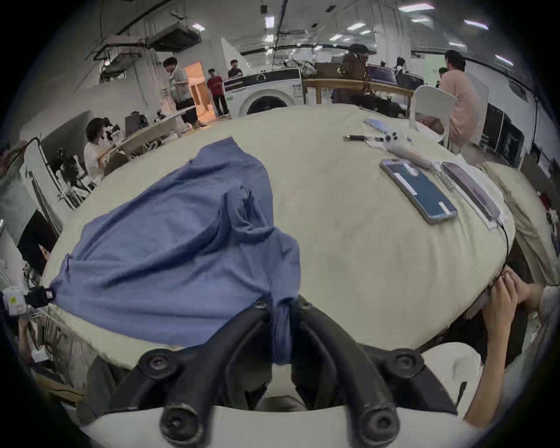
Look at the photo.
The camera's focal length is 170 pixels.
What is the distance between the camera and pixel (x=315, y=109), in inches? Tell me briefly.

Seen from the camera, pixel (x=315, y=109) lies at a depth of 27.5 inches.

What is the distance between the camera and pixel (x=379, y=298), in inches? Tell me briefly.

Seen from the camera, pixel (x=379, y=298) lies at a depth of 4.7 inches.

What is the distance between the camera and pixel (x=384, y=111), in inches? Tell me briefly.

Seen from the camera, pixel (x=384, y=111) lies at a depth of 64.2 inches.

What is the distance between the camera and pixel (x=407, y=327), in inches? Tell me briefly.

Seen from the camera, pixel (x=407, y=327) lies at a depth of 3.8 inches.

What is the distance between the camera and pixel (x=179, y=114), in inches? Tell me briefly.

Seen from the camera, pixel (x=179, y=114) lies at a depth of 37.1 inches.

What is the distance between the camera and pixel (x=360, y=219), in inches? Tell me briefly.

Seen from the camera, pixel (x=360, y=219) lies at a depth of 7.2 inches.

